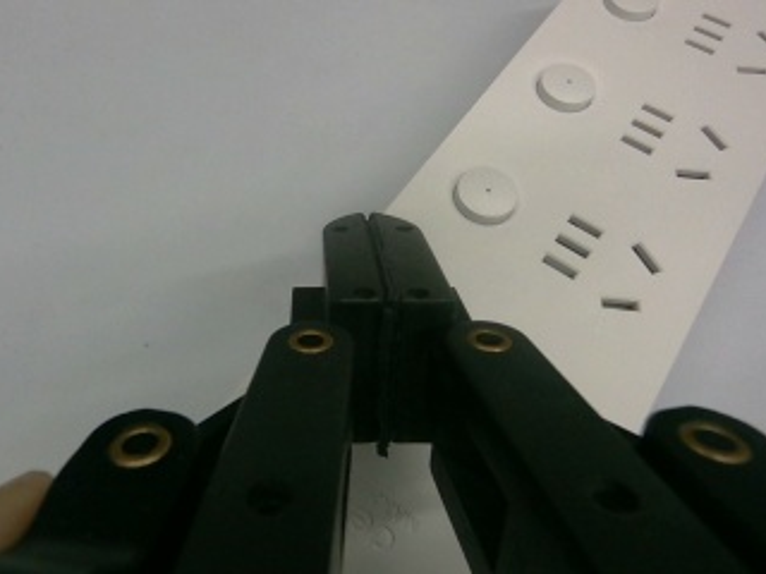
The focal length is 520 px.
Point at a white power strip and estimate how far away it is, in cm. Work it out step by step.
Pixel: (637, 180)
Edge pixels: (482, 97), (741, 227)
Span in the image = √((741 - 482)² + (227 - 97)²) = 290 px
True span ≈ 7.2 cm
Distance from the camera = focal length · true span / span in the image = 520 · 7.2 / 290 = 12.9 cm
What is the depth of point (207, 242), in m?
0.163
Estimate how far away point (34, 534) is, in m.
0.050
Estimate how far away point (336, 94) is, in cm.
19.1
